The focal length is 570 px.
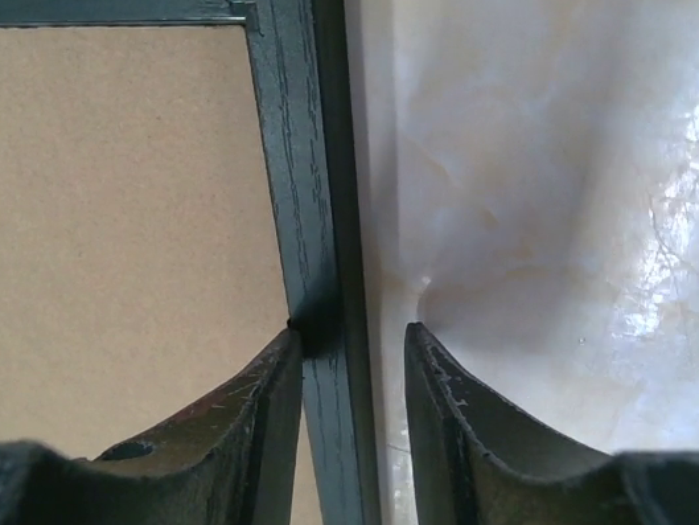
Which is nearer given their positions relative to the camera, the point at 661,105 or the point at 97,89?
the point at 661,105

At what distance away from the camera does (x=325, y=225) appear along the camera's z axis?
0.439ft

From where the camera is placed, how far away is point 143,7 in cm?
12.5

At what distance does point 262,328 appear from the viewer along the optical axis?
166 millimetres

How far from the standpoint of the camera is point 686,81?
0.322ft

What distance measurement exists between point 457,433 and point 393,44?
3.00 inches

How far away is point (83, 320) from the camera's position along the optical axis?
19.9 centimetres

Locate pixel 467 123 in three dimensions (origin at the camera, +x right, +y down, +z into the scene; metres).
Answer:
(0.024, -0.029, 0.116)

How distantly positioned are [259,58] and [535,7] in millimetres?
56

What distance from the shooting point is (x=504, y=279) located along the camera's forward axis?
5.21 inches

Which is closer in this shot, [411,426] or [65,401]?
[411,426]

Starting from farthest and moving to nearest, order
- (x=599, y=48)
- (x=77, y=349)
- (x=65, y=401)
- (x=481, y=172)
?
(x=65, y=401)
(x=77, y=349)
(x=481, y=172)
(x=599, y=48)

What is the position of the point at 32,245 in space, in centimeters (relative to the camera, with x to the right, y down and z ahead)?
(-10.2, -0.6, 18.7)

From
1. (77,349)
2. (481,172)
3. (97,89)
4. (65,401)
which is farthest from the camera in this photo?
(65,401)

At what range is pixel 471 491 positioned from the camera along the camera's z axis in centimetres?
6.3

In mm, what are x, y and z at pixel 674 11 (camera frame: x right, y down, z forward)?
(55, -43, 93)

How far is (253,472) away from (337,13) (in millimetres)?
86

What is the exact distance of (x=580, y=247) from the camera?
122 millimetres

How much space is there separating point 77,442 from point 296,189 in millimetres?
180

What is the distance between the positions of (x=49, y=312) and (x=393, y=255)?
0.135 metres

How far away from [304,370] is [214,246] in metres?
0.043

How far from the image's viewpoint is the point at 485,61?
0.357ft

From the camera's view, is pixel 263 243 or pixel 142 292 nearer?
pixel 263 243
